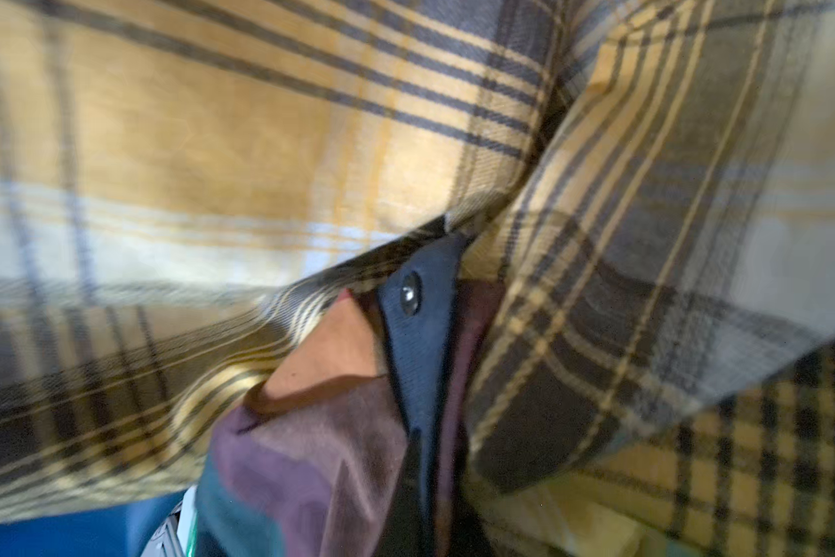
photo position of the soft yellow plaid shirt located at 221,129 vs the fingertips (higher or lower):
Higher.
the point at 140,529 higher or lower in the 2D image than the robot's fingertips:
Lower.
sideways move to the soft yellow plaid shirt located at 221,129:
5 cm left.
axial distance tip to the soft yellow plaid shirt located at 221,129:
2 cm.
